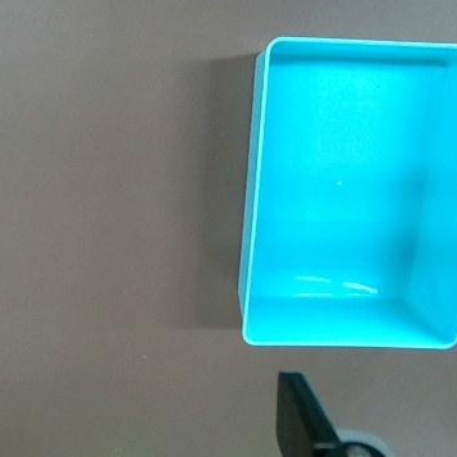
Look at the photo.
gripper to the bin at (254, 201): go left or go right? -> Right.
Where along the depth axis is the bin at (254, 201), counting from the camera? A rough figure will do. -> About 51 centimetres.
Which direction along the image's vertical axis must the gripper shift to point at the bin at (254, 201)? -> Up.
